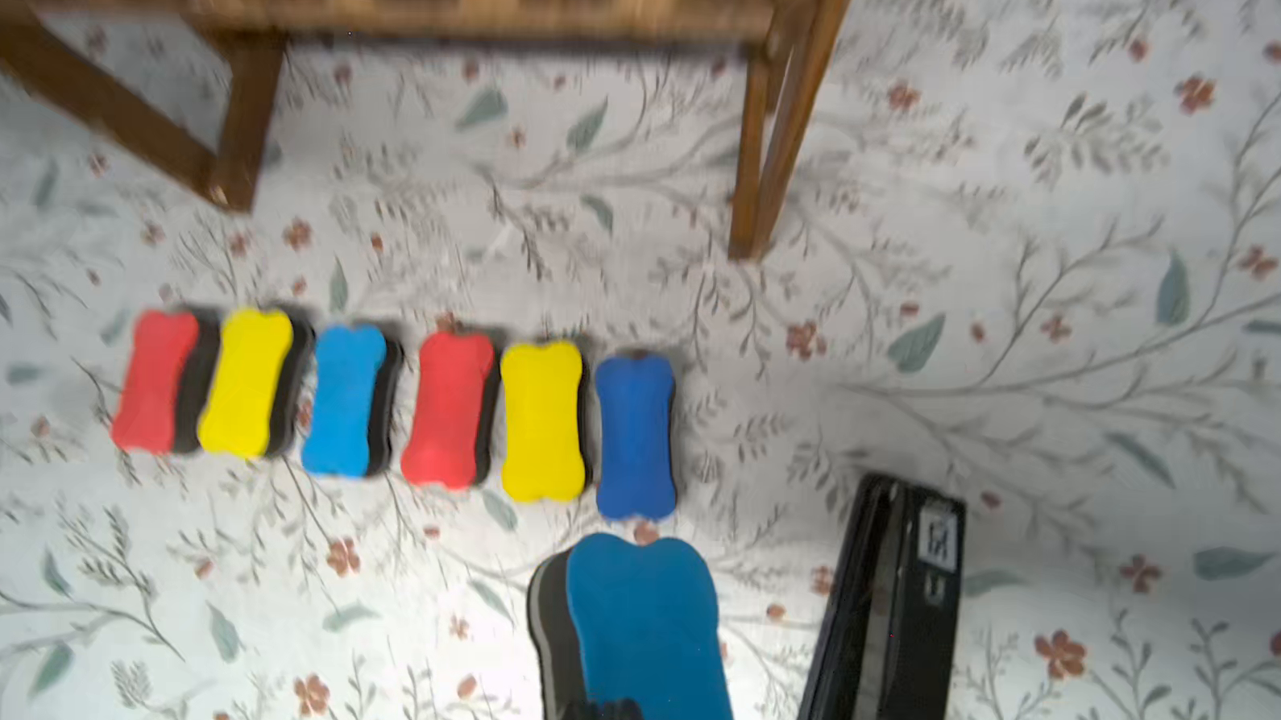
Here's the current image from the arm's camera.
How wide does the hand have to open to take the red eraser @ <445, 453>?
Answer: around 3.6 centimeters
